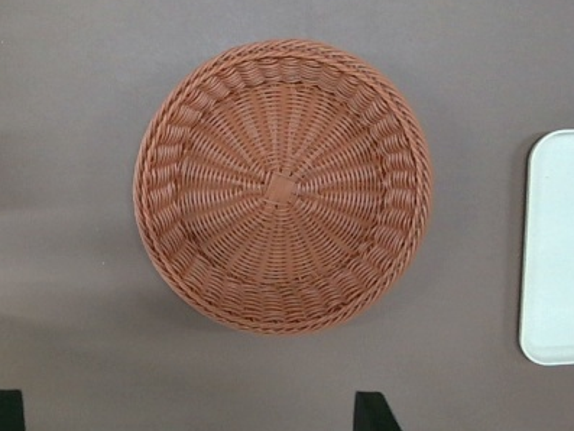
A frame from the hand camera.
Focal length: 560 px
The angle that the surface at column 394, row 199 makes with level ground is 51 degrees.
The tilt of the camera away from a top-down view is 12 degrees.
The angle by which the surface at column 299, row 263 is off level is 2 degrees.
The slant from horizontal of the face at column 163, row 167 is 54 degrees.
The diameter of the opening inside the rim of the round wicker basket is 275 mm.
